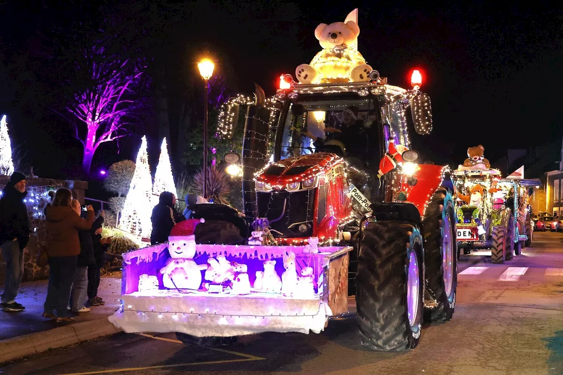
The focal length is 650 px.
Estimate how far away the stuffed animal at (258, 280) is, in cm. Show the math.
Edge pixels: (258, 271), (257, 290)
Physical span: about 19.8 cm
Span in pixels = sqrt((258 - 257)^2 + (290 - 271)^2) = 19 px
Distance from the camera = focal length * physical span / span in pixels = 650 * 19.8 / 19 = 677.4 cm
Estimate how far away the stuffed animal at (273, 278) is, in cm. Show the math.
Edge pixels: (272, 260), (271, 292)
Physical span: about 31.6 cm
Span in pixels = sqrt((272 - 271)^2 + (292 - 260)^2) = 32 px
Distance from the camera = focal length * physical span / span in pixels = 650 * 31.6 / 32 = 641.9 cm
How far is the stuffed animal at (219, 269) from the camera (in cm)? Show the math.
Edge pixels: (204, 272), (234, 272)
Physical span: about 29.2 cm
Span in pixels = 234 - 204 = 30 px
Distance from the camera = focal length * physical span / span in pixels = 650 * 29.2 / 30 = 632.7 cm
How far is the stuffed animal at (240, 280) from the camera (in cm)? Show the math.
Edge pixels: (241, 264), (240, 294)
Physical span: about 30.3 cm
Span in pixels = sqrt((241 - 240)^2 + (294 - 264)^2) = 30 px
Distance from the camera = focal length * physical span / span in pixels = 650 * 30.3 / 30 = 656.5 cm
